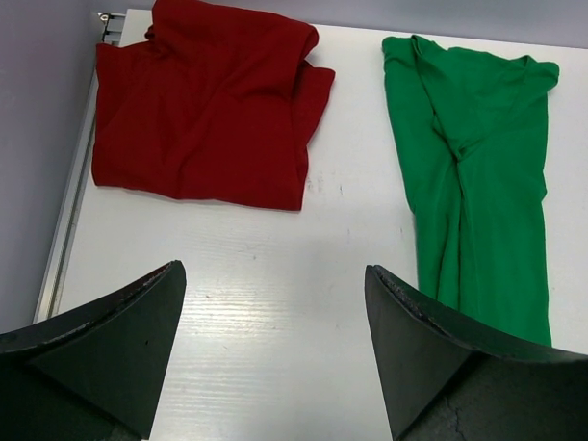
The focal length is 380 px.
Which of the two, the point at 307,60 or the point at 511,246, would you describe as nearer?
the point at 511,246

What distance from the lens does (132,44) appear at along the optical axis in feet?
1.599

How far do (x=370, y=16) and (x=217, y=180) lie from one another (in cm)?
33.4

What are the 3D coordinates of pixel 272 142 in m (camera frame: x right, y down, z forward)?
(-0.025, -0.092, 0.446)

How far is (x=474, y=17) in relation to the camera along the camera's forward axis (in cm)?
53.7

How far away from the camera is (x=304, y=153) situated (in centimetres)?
45.5

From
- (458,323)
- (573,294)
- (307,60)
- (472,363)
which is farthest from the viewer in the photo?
(307,60)

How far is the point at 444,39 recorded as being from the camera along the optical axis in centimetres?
56.1

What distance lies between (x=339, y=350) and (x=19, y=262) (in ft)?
1.119

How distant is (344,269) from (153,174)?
0.235 m

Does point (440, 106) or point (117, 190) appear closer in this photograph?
point (117, 190)

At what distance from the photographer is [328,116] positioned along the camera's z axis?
19.37 inches

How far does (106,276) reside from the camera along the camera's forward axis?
39.4cm

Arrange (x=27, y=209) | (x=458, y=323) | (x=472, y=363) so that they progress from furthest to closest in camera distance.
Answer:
1. (x=27, y=209)
2. (x=458, y=323)
3. (x=472, y=363)

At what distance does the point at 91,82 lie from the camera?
1.608ft

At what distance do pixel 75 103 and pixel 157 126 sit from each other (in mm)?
135

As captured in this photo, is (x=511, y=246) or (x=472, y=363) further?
(x=511, y=246)

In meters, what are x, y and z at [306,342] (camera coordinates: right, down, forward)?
(0.013, 0.127, 0.390)

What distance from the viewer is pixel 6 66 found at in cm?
35.4

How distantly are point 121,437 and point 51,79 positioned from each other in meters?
0.462

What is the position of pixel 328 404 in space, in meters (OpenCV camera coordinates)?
(0.035, 0.184, 0.371)

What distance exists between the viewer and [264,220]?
1.423ft

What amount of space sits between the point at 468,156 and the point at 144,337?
0.460 m
